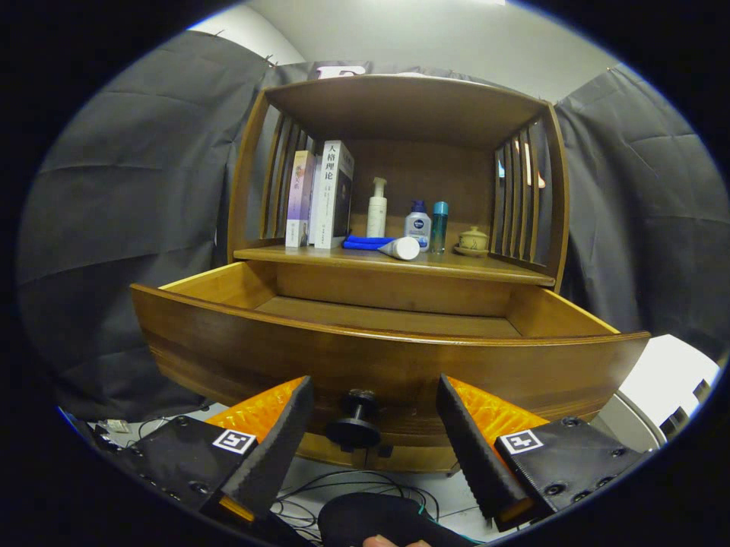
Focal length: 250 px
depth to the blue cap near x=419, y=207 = 55.1 centimeters
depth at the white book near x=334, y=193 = 47.8 centimeters
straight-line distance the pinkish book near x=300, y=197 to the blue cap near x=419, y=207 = 26.7 centimeters
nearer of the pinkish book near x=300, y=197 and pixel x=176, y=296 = Pixel x=176, y=296
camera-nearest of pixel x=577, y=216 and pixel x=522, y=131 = Pixel x=522, y=131
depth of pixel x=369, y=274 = 45.8 centimeters
